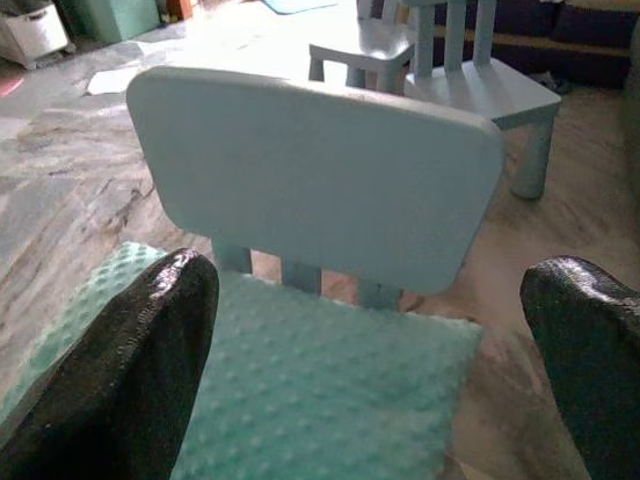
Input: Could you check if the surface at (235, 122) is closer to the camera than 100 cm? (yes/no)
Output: yes
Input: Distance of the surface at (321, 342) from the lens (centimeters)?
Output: approximately 44.0 cm
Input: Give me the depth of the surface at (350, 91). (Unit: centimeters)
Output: approximately 41.6 cm
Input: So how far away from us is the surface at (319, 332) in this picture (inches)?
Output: approximately 17.8 in
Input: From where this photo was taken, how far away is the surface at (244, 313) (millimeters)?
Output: approximately 471 mm
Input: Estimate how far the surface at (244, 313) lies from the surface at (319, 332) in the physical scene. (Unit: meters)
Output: approximately 0.078 m
